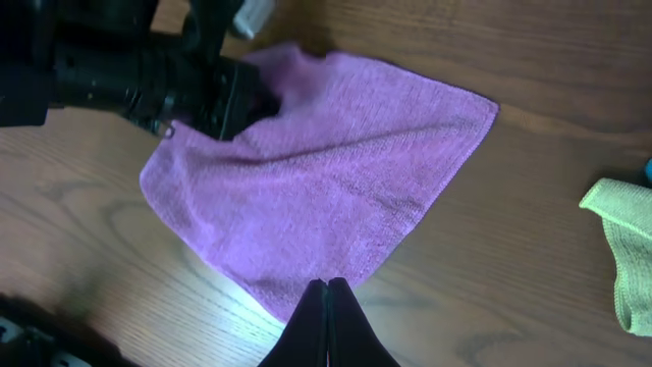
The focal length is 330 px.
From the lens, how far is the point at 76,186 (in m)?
0.435

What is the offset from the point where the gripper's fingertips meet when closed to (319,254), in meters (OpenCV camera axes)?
(-0.004, 0.041, 0.251)

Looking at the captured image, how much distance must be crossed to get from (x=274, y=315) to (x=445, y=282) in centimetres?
18.2

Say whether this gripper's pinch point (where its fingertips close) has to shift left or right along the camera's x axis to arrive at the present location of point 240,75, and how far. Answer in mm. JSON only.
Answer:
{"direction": "left", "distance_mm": 62}

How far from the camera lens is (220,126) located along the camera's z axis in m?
0.262

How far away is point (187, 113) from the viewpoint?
25.3 centimetres

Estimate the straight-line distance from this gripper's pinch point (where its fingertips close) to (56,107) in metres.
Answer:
0.205

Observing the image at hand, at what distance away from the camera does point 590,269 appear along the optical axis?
284mm

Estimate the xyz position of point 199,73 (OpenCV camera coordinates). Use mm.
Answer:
(-94, -82, 251)

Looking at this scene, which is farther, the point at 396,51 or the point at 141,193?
the point at 141,193

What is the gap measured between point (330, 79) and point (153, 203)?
0.843ft

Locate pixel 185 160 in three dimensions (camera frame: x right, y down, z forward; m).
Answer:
(-0.161, -0.025, 0.388)

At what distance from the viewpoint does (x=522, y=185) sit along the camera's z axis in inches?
11.74

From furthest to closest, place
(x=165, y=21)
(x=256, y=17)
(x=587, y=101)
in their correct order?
(x=165, y=21)
(x=587, y=101)
(x=256, y=17)

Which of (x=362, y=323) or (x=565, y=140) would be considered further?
(x=565, y=140)

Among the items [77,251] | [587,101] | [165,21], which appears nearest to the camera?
[587,101]

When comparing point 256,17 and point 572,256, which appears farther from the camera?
point 572,256

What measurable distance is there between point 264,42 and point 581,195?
1.129 feet

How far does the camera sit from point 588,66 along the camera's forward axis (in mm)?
286

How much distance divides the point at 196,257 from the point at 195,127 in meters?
0.182

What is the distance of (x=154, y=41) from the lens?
0.746 ft

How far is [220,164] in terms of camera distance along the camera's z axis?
0.376 m

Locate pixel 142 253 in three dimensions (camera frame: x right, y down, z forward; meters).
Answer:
(-0.224, 0.088, 0.407)

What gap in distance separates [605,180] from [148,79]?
0.355 m

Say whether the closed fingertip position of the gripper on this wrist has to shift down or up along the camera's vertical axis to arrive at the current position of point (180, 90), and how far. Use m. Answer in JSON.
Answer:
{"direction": "up", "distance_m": 0.102}

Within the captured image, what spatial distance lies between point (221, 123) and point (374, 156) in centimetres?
14.9

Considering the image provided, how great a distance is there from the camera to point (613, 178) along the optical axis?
28.0 centimetres
